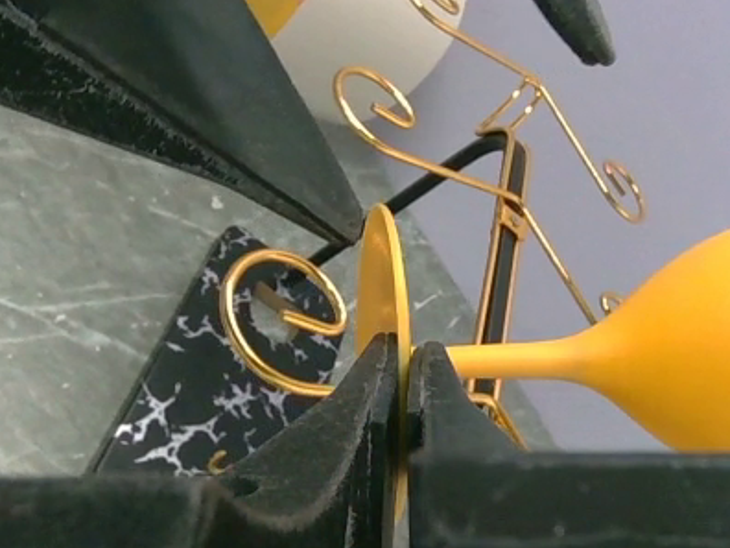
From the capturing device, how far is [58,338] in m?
0.503

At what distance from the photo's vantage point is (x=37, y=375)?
1.582 ft

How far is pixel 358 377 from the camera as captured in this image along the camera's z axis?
0.398 feet

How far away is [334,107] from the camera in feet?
2.327

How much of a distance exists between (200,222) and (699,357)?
1.724ft

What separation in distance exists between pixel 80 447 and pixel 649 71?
0.582 meters

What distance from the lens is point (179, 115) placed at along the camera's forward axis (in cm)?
14.1

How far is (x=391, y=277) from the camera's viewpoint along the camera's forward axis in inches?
6.29

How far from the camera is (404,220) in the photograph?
0.853 meters

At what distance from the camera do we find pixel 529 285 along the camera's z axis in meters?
0.818

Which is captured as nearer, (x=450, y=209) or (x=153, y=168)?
(x=153, y=168)

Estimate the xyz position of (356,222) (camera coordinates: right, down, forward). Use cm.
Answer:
(-0.2, -1.1, 16.0)

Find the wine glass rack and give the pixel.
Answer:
[177, 408]

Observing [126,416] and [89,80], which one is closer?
[89,80]

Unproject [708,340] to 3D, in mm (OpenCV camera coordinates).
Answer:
(80, 16, 161)

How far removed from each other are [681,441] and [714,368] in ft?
0.082

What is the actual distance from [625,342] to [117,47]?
0.128m

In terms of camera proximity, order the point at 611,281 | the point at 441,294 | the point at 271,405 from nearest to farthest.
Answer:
the point at 271,405 < the point at 611,281 < the point at 441,294
